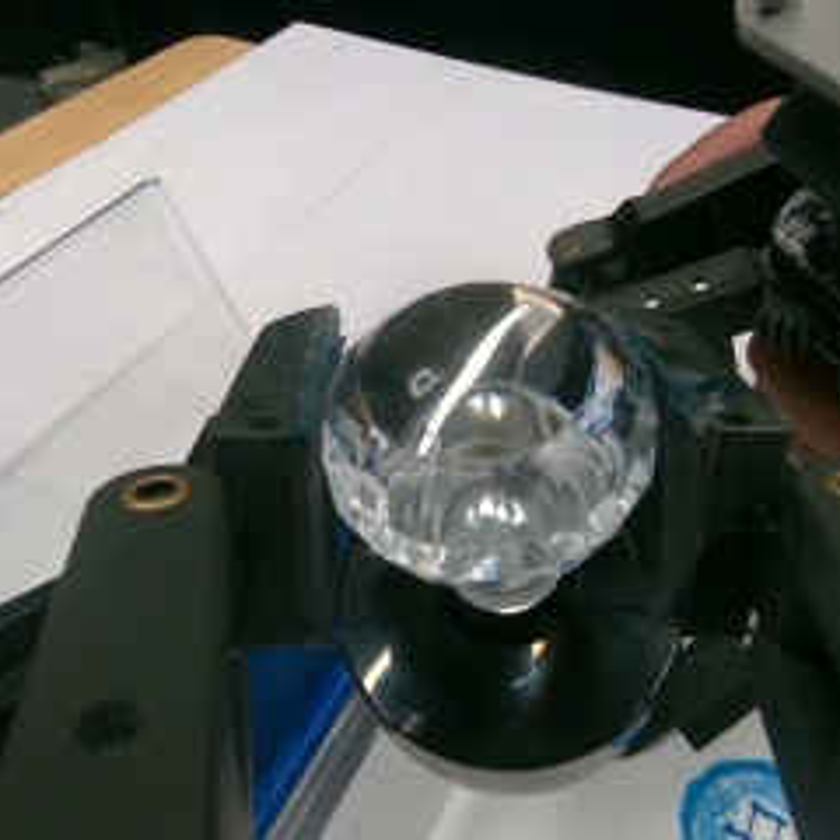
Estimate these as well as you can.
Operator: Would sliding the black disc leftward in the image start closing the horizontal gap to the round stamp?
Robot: no
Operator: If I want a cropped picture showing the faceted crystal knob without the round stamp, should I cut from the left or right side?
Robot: right
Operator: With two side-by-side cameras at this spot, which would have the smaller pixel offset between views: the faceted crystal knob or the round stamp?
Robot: the round stamp
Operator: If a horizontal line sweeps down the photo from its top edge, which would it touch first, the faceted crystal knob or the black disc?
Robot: the faceted crystal knob
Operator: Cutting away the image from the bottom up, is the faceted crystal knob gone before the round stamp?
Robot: no
